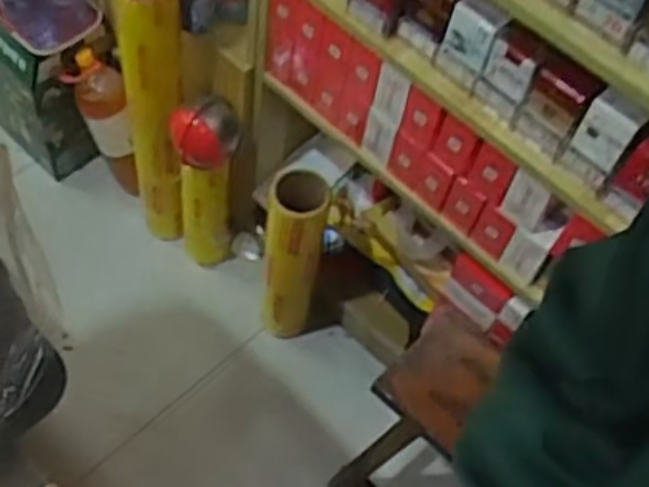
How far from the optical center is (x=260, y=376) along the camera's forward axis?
1535 mm

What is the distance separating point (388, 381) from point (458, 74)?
390 mm

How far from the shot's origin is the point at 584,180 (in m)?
1.001

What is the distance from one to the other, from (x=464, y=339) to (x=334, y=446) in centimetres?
38.9

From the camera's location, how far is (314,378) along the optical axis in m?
1.555

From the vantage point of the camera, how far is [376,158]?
4.103 feet

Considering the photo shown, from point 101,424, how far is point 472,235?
30.74 inches

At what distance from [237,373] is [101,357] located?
0.261 metres

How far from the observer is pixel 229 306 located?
1.693 metres

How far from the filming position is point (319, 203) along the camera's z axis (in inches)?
53.04

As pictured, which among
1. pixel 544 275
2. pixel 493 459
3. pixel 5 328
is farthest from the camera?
pixel 544 275

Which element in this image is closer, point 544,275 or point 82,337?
point 544,275

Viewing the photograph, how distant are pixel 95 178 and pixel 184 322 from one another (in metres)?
0.341

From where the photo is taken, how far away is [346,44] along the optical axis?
114.0 cm

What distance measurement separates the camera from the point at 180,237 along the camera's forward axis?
165.7 cm

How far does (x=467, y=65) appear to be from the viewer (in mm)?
1037

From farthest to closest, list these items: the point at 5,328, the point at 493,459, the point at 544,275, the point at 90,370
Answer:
the point at 90,370, the point at 544,275, the point at 5,328, the point at 493,459

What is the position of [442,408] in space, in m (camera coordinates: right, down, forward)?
(0.151, 0.213, 1.130)

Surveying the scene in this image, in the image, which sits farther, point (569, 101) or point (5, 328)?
point (569, 101)

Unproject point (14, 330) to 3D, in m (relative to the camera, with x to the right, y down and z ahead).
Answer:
(-0.205, 0.057, 0.561)

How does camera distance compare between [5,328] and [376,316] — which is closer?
[5,328]

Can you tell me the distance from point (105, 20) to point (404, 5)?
60.0cm

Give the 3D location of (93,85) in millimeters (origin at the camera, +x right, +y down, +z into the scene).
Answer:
(-398, -271, 1499)
